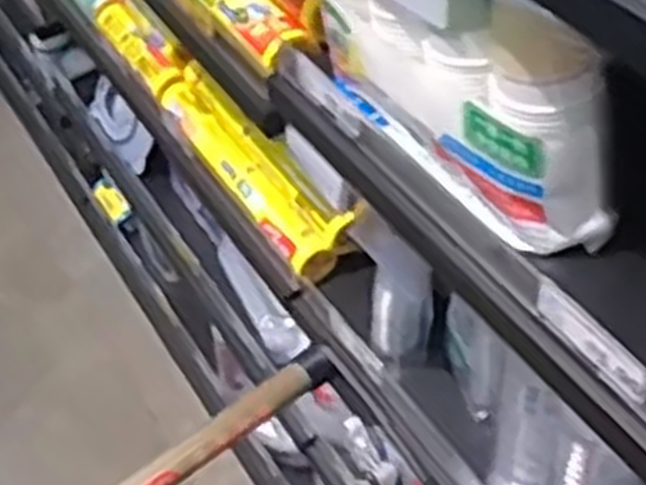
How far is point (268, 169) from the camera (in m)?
1.22
